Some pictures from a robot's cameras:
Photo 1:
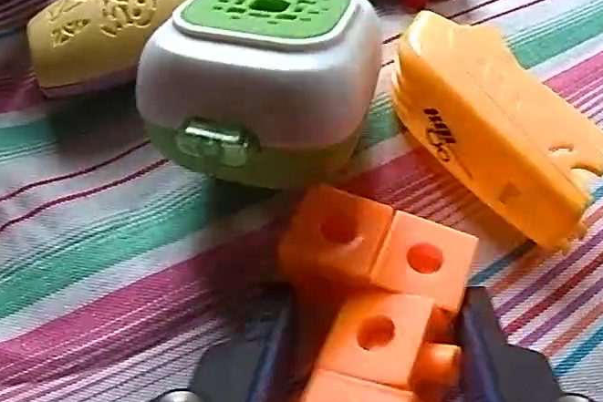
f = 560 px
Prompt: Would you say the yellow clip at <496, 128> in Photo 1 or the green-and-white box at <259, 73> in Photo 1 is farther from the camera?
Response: the yellow clip

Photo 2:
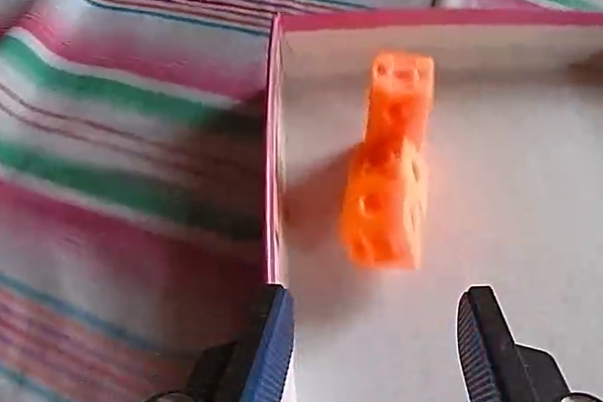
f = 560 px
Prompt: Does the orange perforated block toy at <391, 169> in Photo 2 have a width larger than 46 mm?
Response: no

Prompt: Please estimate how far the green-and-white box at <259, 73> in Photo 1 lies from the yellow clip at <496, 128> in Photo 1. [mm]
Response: 58 mm

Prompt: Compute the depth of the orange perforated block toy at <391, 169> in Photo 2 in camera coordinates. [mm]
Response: 172 mm

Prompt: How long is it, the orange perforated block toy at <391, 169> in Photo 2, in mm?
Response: 71 mm

